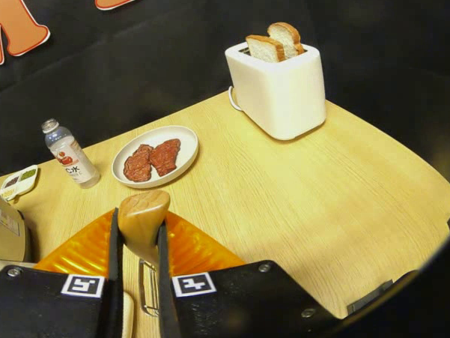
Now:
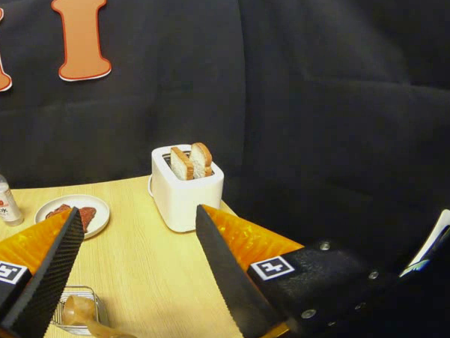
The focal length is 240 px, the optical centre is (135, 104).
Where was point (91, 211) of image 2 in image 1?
[175, 143]
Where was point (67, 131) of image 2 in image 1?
[125, 66]
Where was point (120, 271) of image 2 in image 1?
[230, 204]
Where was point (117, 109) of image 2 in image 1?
[172, 28]
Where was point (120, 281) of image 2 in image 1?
[233, 217]
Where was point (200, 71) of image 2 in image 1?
out of view
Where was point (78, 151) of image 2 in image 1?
[144, 85]
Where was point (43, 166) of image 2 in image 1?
[109, 113]
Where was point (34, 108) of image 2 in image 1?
[81, 51]
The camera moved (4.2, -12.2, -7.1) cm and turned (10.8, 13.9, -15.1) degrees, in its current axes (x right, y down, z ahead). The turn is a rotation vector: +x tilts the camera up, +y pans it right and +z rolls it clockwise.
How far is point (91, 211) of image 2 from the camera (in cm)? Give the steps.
Match in image 1: (175, 143)
Lens distortion: too large to triangulate
Depth by eye ≈ 55.2 cm
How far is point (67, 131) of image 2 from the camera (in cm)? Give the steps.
Match in image 1: (125, 66)
Lens distortion: too large to triangulate
Depth by eye ≈ 74.4 cm
